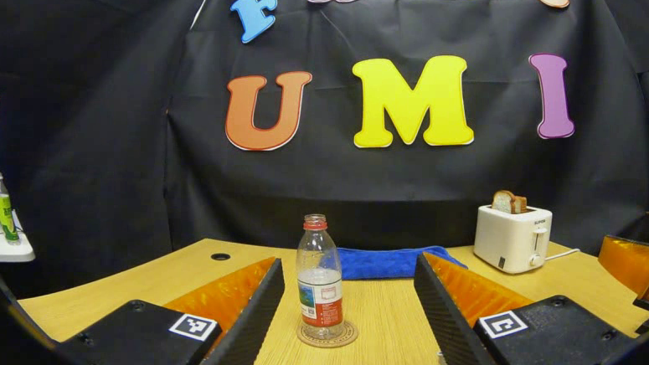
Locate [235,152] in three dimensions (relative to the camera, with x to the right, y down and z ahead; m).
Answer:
(-0.285, -0.101, 0.818)

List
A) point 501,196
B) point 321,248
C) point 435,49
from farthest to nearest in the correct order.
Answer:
point 435,49
point 501,196
point 321,248

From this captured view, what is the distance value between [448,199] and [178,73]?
3.664 ft

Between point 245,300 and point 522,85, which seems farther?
point 522,85

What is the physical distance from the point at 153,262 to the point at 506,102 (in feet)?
3.658

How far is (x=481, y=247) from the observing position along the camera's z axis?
577mm

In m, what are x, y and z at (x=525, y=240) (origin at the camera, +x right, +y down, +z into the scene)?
(0.413, 0.156, 0.436)

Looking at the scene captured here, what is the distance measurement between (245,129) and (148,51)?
579 mm

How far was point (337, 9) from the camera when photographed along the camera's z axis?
759mm

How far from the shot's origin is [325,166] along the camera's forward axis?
2.507 feet

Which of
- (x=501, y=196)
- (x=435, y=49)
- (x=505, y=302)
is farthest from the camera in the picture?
(x=435, y=49)

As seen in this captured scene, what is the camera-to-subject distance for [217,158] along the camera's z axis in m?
0.830

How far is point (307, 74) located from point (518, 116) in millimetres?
688

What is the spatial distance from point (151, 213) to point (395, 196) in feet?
2.714

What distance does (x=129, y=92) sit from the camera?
725 millimetres

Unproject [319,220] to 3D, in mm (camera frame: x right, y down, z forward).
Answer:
(-7, 55, 335)

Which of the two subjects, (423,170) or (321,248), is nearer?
(321,248)

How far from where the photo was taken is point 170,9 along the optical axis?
2.570 ft

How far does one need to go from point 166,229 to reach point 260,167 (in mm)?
474

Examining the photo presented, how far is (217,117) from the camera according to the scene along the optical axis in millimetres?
842

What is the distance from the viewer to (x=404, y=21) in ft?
2.314

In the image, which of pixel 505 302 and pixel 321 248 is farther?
pixel 321 248

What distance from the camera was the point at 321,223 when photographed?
13.13 inches
